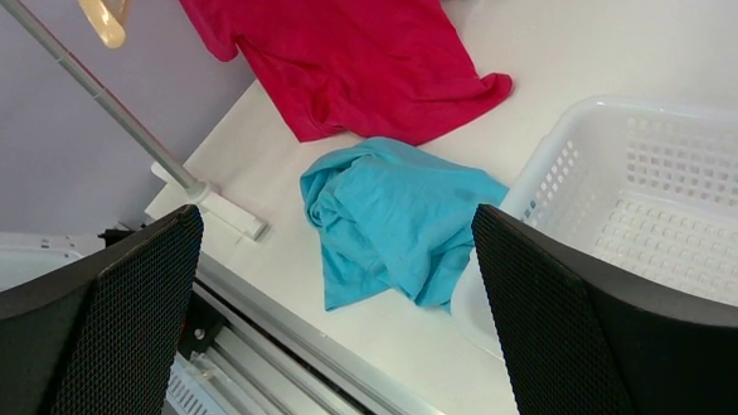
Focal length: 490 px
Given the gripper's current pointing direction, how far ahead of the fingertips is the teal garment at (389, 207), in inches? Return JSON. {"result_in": 8.8}
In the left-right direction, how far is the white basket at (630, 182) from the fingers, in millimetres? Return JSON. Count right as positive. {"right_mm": 290}
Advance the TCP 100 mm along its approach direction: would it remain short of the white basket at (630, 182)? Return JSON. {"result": true}
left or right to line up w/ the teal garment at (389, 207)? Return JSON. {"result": "right"}
